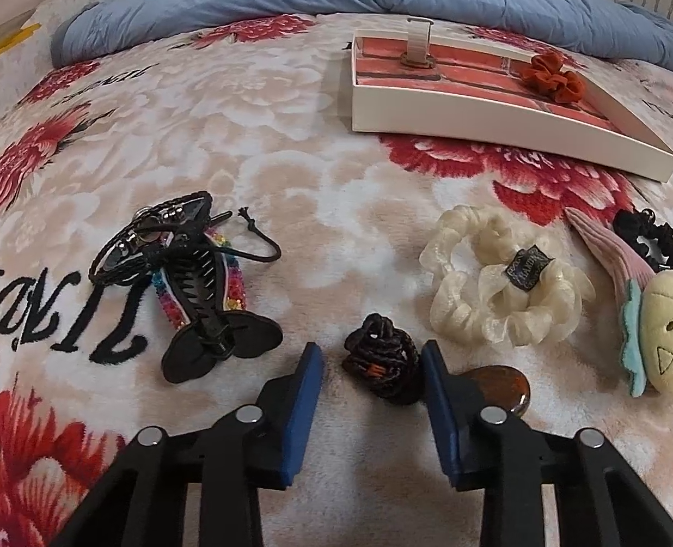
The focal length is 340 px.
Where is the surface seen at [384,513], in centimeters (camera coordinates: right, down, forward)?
(1.3, 7.6, 8.6)

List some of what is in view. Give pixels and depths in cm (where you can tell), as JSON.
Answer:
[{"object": "beige ring clip", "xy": [417, 51]}, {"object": "plush pineapple clip", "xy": [670, 332]}, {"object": "cream scrunchie", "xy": [501, 277], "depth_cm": 13.3}, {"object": "small dark braided hair tie", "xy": [381, 363]}, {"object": "rainbow band", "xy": [235, 284]}, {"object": "brown stone", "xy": [501, 389], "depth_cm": 10.2}]

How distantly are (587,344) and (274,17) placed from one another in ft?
2.727

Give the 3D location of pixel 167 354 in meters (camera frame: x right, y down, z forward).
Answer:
(-0.060, 0.028, 0.106)

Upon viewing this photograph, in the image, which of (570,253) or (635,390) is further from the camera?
(570,253)

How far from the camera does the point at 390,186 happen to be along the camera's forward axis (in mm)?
188

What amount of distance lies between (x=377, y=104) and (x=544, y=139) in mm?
131

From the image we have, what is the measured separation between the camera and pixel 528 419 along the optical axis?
102 millimetres

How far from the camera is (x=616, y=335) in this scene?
118mm

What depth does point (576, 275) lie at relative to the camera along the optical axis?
0.122 meters

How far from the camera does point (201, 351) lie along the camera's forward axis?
0.377 feet

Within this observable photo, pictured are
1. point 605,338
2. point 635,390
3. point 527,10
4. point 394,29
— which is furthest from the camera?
point 527,10

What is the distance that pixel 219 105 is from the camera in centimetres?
26.3

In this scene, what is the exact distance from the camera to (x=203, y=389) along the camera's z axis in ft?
0.380

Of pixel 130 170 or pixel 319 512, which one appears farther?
pixel 130 170

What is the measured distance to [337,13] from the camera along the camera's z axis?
24.10 inches

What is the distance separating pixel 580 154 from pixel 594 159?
18 millimetres

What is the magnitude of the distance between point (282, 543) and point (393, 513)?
3.7cm
